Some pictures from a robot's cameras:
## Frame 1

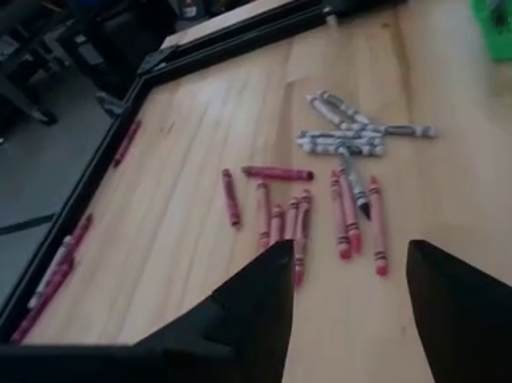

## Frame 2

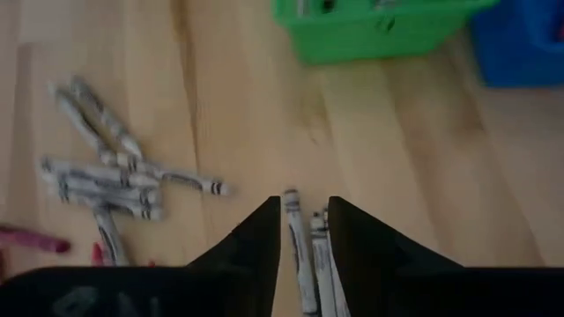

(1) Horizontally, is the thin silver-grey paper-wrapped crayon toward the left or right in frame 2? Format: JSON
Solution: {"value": "left"}
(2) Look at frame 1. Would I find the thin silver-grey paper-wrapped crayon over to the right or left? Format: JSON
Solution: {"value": "right"}
